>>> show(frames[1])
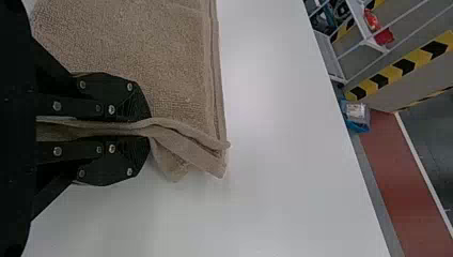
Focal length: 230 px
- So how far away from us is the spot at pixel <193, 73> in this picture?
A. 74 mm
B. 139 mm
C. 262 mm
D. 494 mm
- C
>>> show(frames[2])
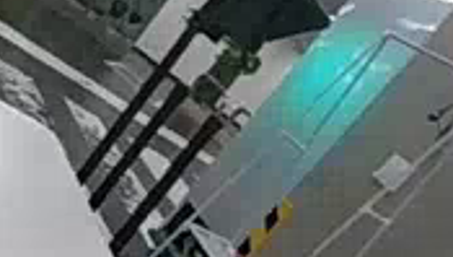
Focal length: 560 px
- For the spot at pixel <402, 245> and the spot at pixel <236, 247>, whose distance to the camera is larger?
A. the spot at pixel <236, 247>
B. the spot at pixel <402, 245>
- A
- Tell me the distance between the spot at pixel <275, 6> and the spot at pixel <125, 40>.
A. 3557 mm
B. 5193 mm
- B
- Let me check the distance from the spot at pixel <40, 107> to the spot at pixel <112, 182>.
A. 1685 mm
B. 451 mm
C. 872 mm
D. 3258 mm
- A
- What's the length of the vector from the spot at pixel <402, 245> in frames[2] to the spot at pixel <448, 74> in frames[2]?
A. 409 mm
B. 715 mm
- B
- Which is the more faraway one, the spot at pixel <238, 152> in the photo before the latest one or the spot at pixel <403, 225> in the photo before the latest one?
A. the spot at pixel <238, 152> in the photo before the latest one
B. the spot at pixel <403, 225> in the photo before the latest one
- B
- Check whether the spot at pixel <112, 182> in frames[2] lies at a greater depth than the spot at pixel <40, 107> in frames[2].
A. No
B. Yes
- A
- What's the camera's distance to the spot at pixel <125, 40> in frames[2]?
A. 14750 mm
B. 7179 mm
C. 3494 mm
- B
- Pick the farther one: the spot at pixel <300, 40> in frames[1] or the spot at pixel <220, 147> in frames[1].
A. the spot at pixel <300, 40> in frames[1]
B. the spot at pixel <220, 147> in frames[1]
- A
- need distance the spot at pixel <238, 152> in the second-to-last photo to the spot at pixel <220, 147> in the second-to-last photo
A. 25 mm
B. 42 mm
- B
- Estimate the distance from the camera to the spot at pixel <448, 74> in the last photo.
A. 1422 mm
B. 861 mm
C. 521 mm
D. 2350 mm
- D
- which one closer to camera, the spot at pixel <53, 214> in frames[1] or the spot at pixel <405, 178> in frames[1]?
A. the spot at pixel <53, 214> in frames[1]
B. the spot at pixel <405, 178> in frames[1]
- A
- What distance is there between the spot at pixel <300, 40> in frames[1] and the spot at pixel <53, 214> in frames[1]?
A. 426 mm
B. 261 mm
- A
